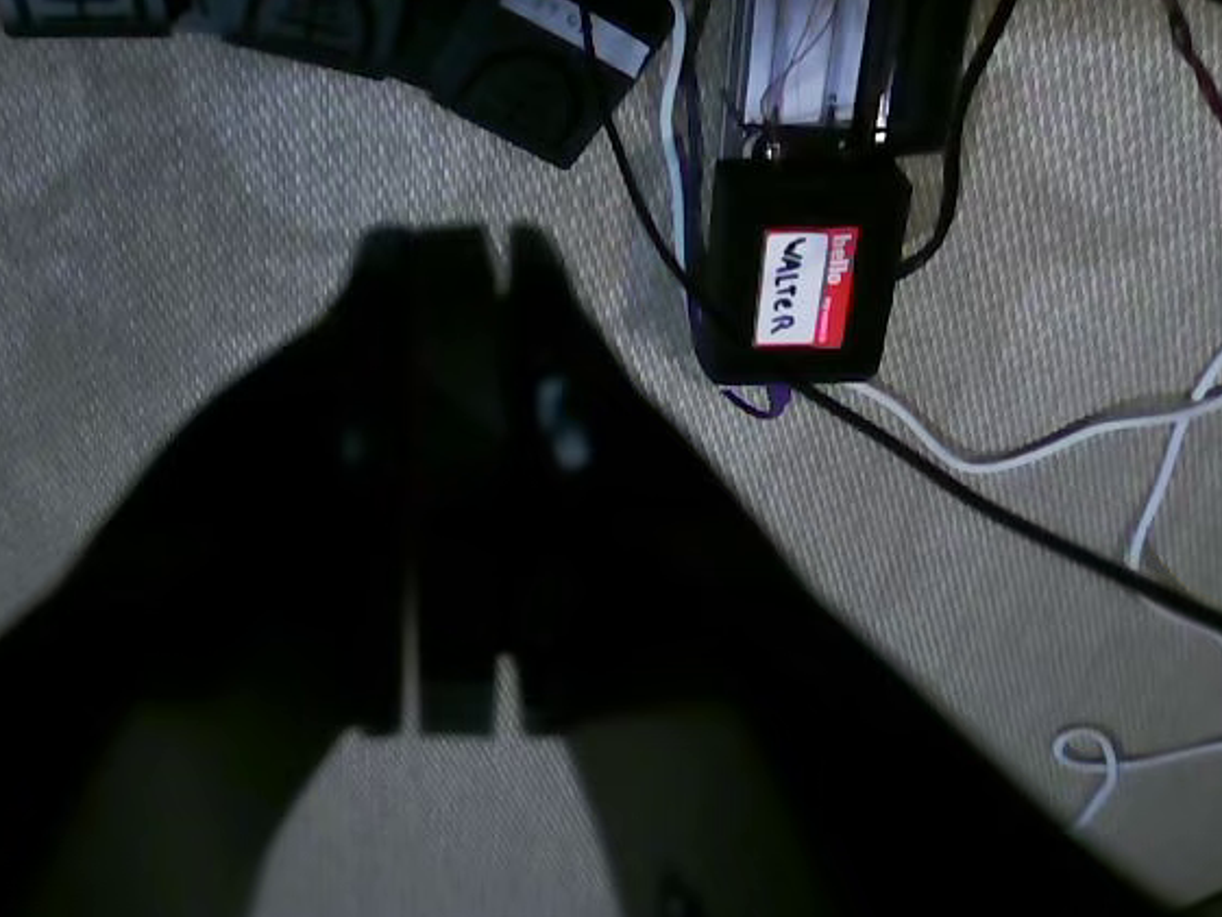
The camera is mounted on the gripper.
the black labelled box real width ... 4 inches
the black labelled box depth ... 25 inches
